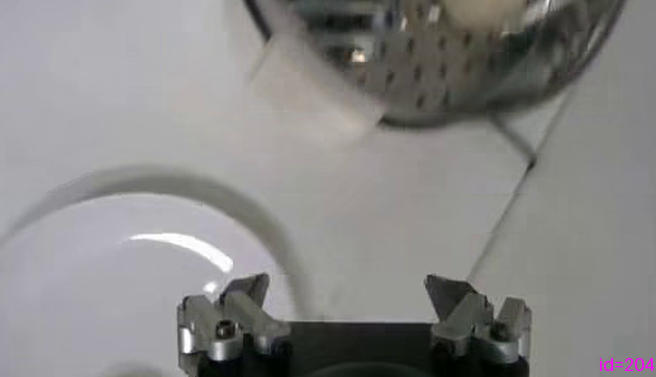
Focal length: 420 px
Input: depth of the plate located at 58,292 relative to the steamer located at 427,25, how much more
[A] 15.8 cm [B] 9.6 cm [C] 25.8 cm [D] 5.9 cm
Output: [D]
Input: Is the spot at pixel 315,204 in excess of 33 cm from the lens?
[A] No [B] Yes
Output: [B]
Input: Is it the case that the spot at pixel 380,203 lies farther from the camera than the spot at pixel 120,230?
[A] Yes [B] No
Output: [A]
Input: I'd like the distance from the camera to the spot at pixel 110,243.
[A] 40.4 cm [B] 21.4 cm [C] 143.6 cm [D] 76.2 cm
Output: [A]
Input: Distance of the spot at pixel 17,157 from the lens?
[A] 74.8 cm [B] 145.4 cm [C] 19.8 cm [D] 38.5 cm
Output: [D]
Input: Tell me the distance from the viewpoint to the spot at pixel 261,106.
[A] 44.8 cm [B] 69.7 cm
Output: [A]
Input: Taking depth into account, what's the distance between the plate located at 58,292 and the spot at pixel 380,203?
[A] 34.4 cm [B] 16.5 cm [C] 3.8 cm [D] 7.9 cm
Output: [A]
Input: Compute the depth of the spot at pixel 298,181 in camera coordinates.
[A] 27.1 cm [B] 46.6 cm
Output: [B]
